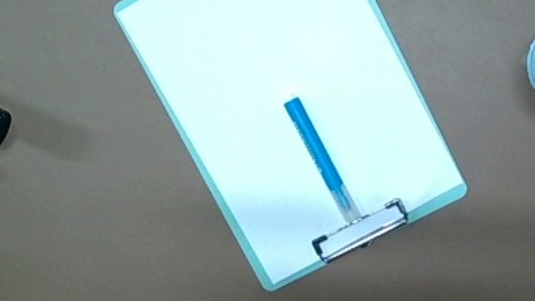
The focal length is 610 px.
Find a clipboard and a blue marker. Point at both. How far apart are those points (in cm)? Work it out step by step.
Clipboard: at (267, 22), depth ≈ 56.1 cm
Blue marker: at (295, 106), depth ≈ 56.3 cm
Gap in the image plane ≈ 8.3 cm
Depth gap = 56.3 − 56.1 = 0.2 cm
Distance = √(gap in the image plane² + depth gap²) = √(8.3² + 0.2²) = 8.3 cm
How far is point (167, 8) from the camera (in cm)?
56.1
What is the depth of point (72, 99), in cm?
57.4
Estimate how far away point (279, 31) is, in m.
0.562
